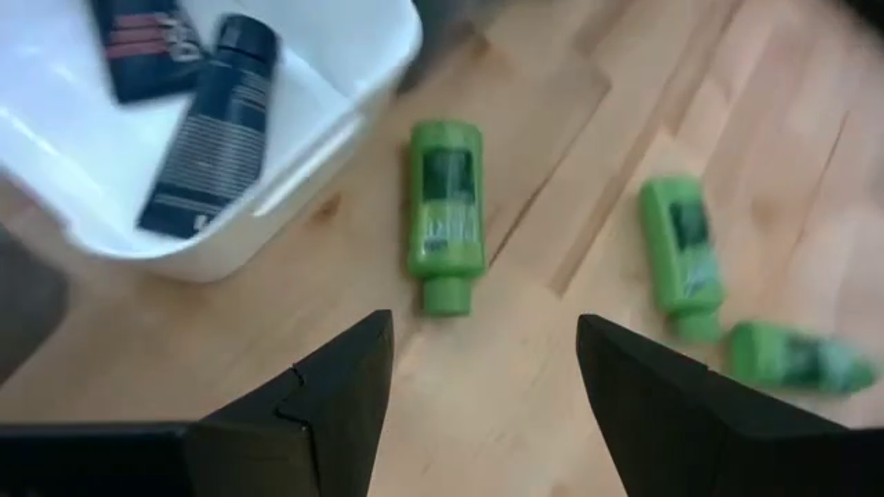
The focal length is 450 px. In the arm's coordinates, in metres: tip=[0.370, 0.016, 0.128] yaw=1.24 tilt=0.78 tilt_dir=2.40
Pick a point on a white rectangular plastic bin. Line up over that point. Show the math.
White rectangular plastic bin: pixel (84, 145)
Spot straight below the gripper: (379, 372)
Error right in the picture: about -0.137 m
Error up in the picture: about 0.091 m
Picture right, in the arm's axes = (cos(yaw), sin(yaw)) = (cos(1.24), sin(1.24)) = (0.325, 0.946)
Picture up, in the arm's axes = (-sin(yaw), cos(yaw)) = (-0.946, 0.325)
Move = error right * picture right + error up * picture up = -0.137 * (0.325, 0.946) + 0.091 * (-0.946, 0.325) = (-0.131, -0.100) m
Goal = tip + move = (0.370, 0.016) + (-0.131, -0.100) = (0.239, -0.084) m
Length of the move = sqrt((-0.131)^2 + (-0.100)^2) = 0.165 m
Already lined up (within 0.02 m)? 0.165 >= 0.02, so no
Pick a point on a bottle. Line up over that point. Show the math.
Bottle: pixel (446, 254)
Spot straight below the gripper: (379, 372)
Error right in the picture: about 0.023 m
Error up in the picture: about 0.051 m
Picture right, in the arm's axes = (cos(yaw), sin(yaw)) = (cos(1.24), sin(1.24)) = (0.325, 0.946)
Picture up, in the arm's axes = (-sin(yaw), cos(yaw)) = (-0.946, 0.325)
Move = error right * picture right + error up * picture up = 0.023 * (0.325, 0.946) + 0.051 * (-0.946, 0.325) = (-0.041, 0.038) m
Goal = tip + move = (0.370, 0.016) + (-0.041, 0.038) = (0.329, 0.054) m
Length of the move = sqrt((-0.041)^2 + 0.038^2) = 0.056 m
Already lined up (within 0.02 m)? 0.056 >= 0.02, so no
